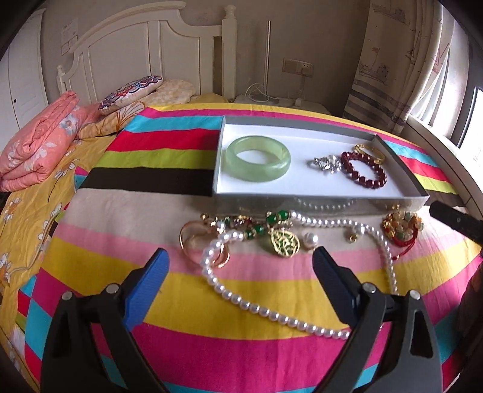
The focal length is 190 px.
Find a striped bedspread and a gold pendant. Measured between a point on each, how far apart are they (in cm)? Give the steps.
Striped bedspread: pixel (169, 163), depth ≈ 23.0 cm
Gold pendant: pixel (284, 243), depth ≈ 14.4 cm
Difference in the image plane ≈ 15.3 cm
Depth difference = 23.0 - 14.4 = 8.6 cm
Straight-line distance = sqrt(difference in the image plane^2 + depth difference^2) = sqrt(15.3^2 + 8.6^2) = 17.6 cm
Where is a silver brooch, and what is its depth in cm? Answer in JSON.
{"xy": [327, 163], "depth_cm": 22.1}
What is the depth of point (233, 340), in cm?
9.9
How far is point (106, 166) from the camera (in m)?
0.23
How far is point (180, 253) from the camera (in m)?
0.14
